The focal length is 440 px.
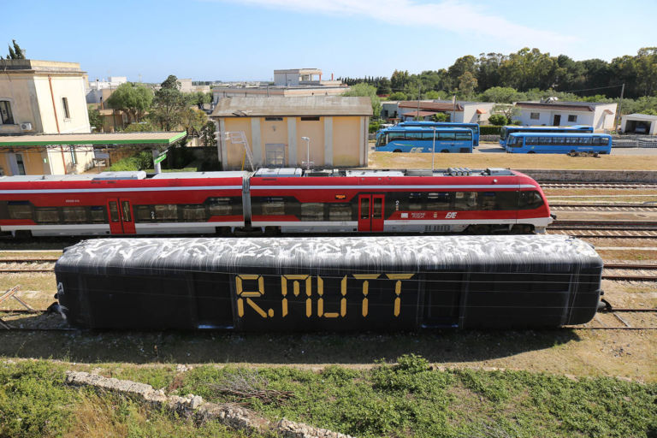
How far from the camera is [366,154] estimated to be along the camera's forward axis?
36.9 meters

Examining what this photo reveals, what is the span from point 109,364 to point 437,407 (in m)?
8.17

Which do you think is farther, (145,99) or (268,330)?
(145,99)

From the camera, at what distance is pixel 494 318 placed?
12.3 m

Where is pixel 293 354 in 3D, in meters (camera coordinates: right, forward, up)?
(-0.92, 11.77, -3.60)

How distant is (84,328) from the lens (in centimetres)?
1265

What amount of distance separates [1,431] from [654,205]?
31433 mm

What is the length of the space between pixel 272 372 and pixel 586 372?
772 cm

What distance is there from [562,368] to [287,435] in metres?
7.16

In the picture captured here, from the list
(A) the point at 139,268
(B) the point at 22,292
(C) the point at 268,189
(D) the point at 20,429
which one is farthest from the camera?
(C) the point at 268,189

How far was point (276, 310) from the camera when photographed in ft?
39.8

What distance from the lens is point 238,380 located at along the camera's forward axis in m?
10.3

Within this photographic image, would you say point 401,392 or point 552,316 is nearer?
point 401,392

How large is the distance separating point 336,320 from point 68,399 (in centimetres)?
653

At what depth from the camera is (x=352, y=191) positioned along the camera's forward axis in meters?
19.6

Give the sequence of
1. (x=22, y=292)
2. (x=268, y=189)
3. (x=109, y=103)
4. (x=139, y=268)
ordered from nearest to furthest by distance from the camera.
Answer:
(x=139, y=268), (x=22, y=292), (x=268, y=189), (x=109, y=103)

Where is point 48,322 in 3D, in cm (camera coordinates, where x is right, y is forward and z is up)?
(-851, 1346, -313)

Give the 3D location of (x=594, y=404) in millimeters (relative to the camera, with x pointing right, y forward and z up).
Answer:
(5729, 9531, -3982)

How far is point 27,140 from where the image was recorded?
29891mm

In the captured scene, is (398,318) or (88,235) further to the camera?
(88,235)

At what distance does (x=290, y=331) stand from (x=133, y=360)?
4.18m

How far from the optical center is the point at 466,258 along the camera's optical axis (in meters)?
11.8

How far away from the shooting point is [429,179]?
1966 cm
